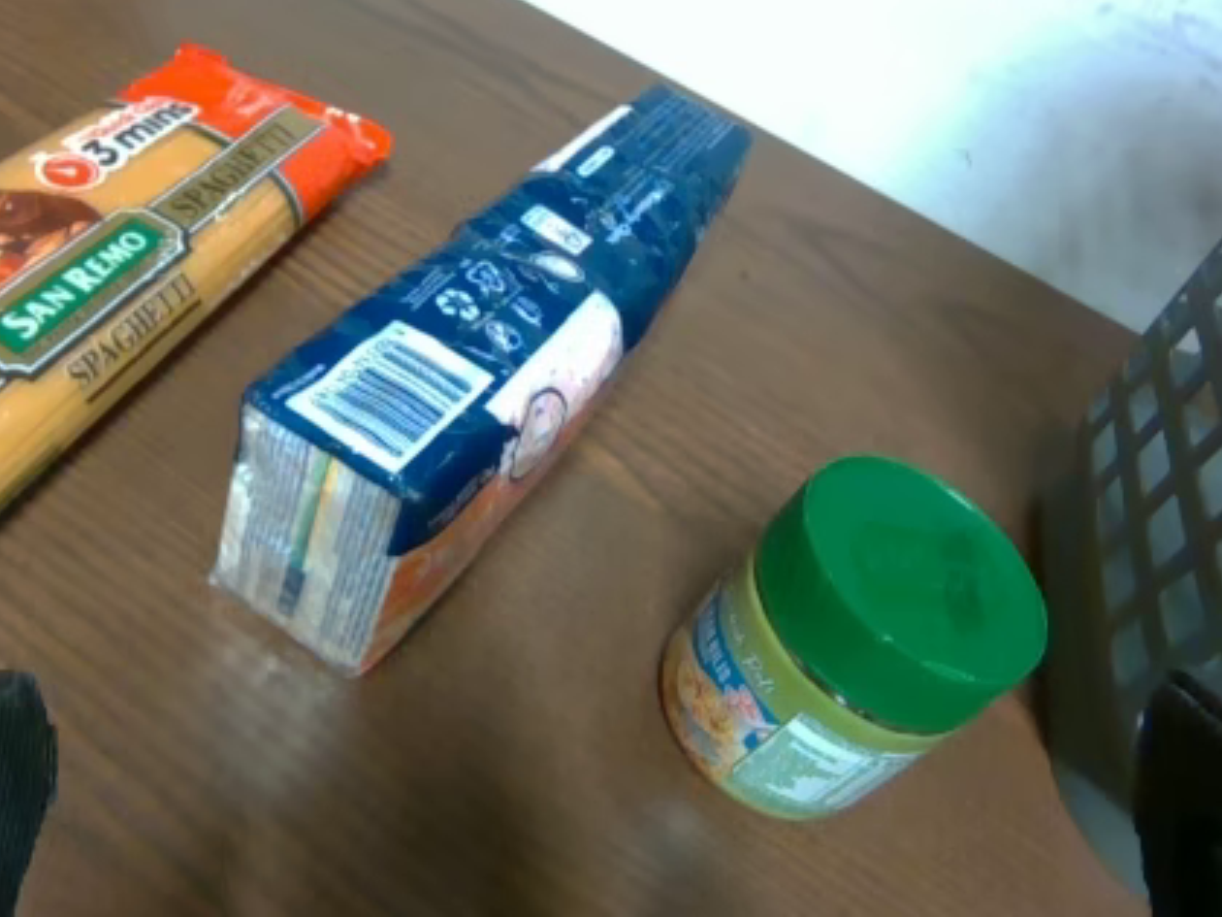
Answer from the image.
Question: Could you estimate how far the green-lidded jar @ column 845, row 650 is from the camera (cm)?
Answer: That's 21.5 cm.

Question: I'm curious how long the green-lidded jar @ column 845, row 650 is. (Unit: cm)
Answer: That's around 10.0 cm.

